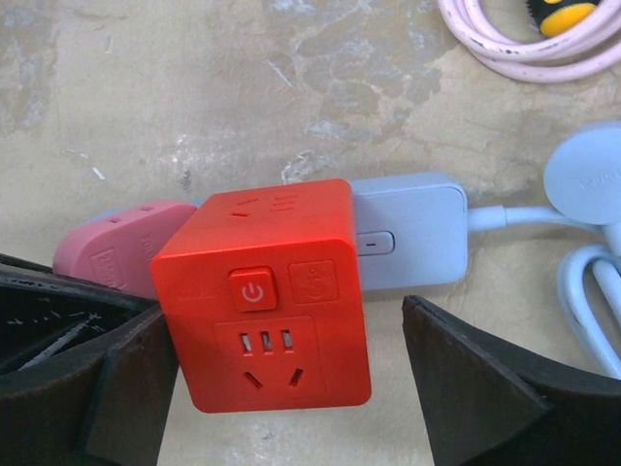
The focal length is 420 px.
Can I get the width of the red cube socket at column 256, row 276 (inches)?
2.3

